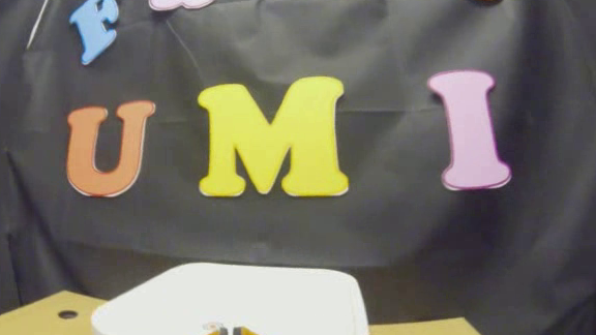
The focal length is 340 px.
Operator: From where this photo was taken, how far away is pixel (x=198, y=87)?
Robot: 31.2 inches
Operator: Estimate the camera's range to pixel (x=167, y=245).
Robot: 30.4 inches
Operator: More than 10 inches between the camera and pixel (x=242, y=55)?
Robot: Yes
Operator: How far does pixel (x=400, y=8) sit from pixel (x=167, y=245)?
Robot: 36.1 inches
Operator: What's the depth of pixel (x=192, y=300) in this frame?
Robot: 9.6 inches
